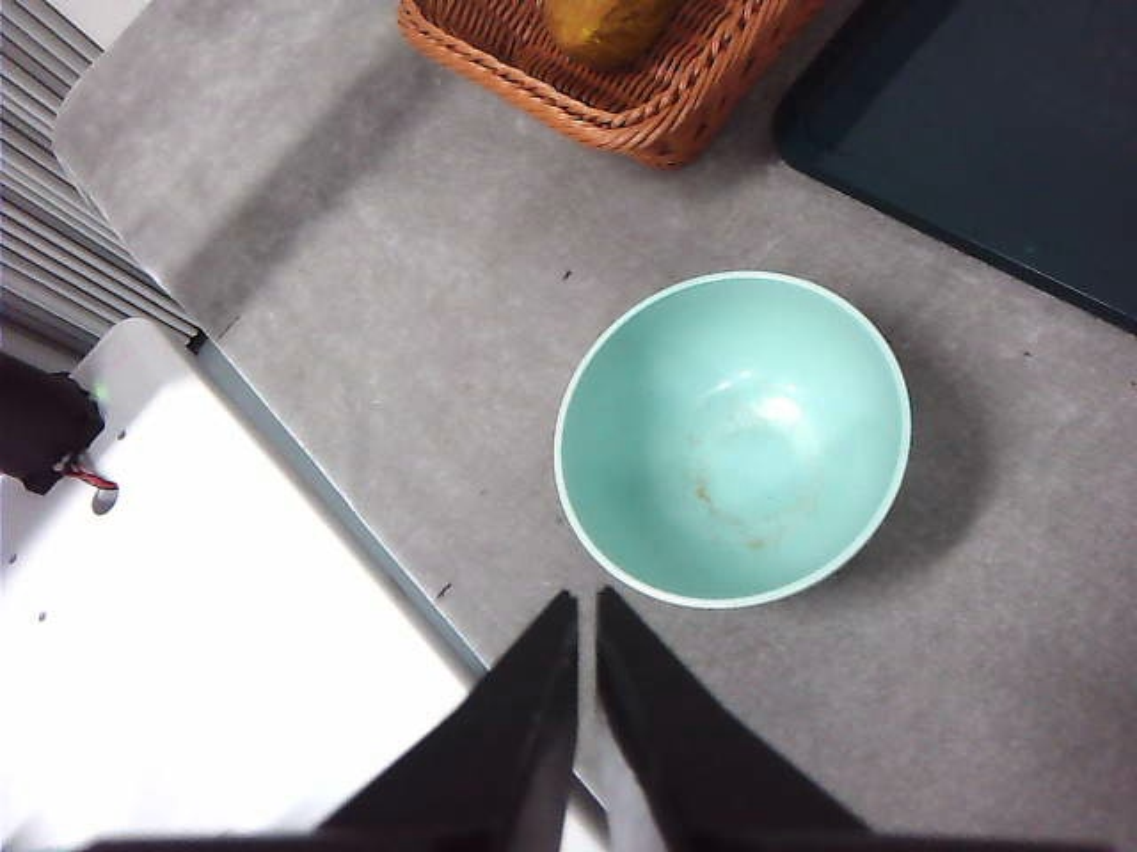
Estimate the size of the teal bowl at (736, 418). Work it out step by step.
Physical size ≈ 12.0 cm
Edges: (555, 439), (908, 439)
Size in pixels = 908 - 555 = 353 px
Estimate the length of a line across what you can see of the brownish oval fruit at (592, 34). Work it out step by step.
Physical size ≈ 5.2 cm
Edges: (551, 34), (659, 34)
Size in pixels = 659 - 551 = 108 px
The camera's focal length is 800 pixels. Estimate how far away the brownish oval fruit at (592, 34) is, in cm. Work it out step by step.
Distance from the camera = focal length · physical size / size in pixels = 800 · 5.2 / 108 = 38.5 cm
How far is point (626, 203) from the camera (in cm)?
38.7
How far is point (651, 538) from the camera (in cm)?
30.4
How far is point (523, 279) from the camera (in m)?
0.395
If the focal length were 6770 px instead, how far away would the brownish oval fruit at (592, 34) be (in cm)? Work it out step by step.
Distance from the camera = focal length · physical size / size in pixels = 6770 · 5.2 / 108 = 326.0 cm
